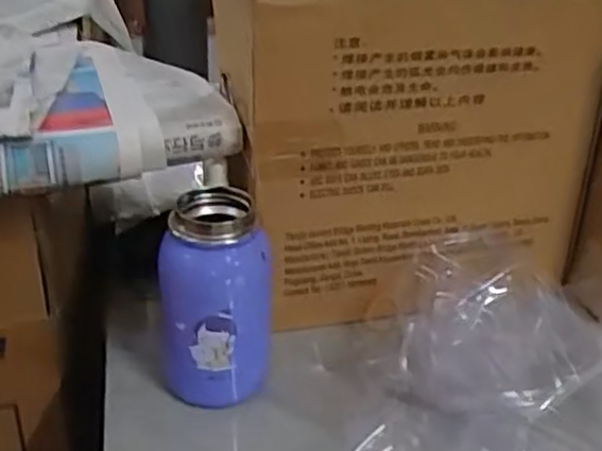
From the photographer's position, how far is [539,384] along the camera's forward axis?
1.729ft

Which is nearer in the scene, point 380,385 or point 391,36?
point 391,36

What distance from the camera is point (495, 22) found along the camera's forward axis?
0.52m

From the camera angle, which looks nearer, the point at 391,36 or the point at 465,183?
the point at 391,36

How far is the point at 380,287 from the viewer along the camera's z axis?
0.61 metres

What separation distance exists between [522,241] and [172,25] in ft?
2.19

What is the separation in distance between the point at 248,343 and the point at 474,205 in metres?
0.22

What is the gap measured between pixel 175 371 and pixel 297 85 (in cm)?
21.4

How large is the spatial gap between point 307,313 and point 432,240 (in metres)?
0.12

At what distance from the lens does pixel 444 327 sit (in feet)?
1.74

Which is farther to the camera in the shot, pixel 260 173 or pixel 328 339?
pixel 328 339

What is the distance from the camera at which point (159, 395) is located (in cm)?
54.1

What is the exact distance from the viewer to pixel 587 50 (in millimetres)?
552

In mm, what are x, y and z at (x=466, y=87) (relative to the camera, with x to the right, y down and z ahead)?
(122, -102, 546)

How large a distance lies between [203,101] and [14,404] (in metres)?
0.31

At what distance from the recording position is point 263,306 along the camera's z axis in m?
0.52

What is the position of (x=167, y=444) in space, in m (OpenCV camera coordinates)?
(-0.088, 0.144, 0.502)

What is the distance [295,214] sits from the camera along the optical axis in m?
0.56

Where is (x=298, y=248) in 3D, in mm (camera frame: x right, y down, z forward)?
(-2, 18, 577)

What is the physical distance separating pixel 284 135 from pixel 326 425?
7.96 inches

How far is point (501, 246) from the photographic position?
63.1 cm
